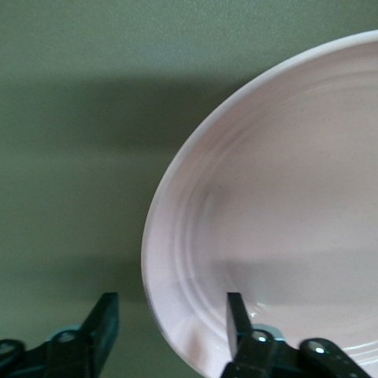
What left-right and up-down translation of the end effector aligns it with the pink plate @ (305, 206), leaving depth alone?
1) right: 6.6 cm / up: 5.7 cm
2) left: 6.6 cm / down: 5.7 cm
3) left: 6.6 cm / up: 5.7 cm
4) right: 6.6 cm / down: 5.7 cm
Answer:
1)
